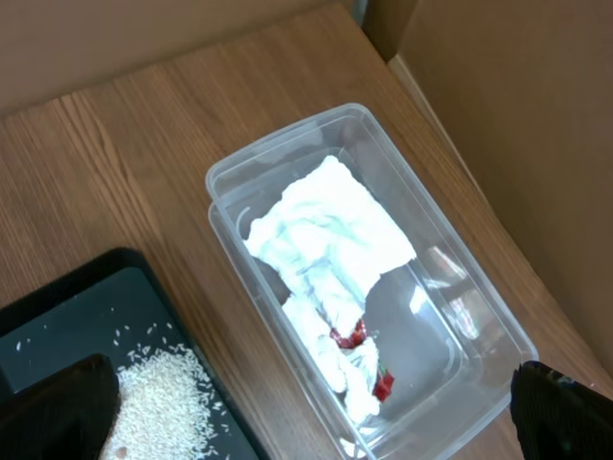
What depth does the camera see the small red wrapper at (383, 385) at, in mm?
422 millimetres
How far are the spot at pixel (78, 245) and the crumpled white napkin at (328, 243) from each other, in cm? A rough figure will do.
26 centimetres
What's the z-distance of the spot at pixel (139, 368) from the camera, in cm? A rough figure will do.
40 centimetres
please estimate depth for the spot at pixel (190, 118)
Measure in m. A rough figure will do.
0.50 metres
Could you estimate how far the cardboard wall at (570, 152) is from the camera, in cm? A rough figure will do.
43 centimetres
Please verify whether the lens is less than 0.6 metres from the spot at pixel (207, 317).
yes
